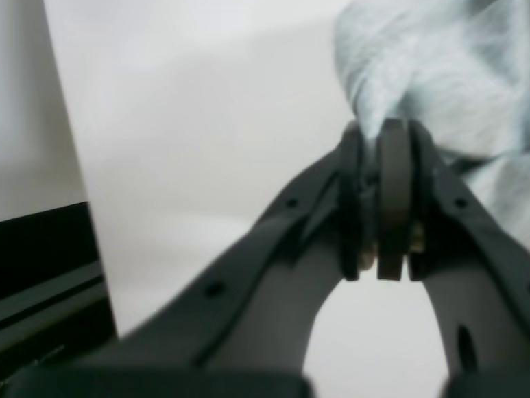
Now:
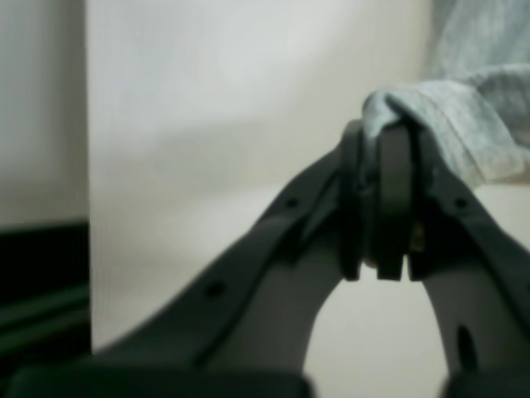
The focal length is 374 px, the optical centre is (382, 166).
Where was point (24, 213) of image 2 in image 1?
[18, 202]
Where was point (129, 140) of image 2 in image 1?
[123, 112]
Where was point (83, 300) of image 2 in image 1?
[97, 275]
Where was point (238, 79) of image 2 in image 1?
[242, 27]
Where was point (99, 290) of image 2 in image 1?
[121, 281]
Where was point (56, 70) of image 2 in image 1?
[20, 38]
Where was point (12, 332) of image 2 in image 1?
[32, 314]
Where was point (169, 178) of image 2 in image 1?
[177, 153]
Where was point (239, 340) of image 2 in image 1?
on the gripper
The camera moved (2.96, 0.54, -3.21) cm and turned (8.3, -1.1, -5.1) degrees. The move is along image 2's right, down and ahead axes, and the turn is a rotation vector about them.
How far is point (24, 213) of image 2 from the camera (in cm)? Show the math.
In image 1: (18, 202)
Lens distortion: too large to triangulate
Depth ≈ 39.5 cm
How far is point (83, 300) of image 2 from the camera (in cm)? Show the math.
In image 1: (97, 275)
Lens distortion: small
With the camera's turn undone = (97, 275) rotated by (-8.3, 1.1, 5.1) degrees = (83, 307)
Shift in y = 307 − 300 = 7 px, too small to triangulate
Depth ≈ 97.2 cm
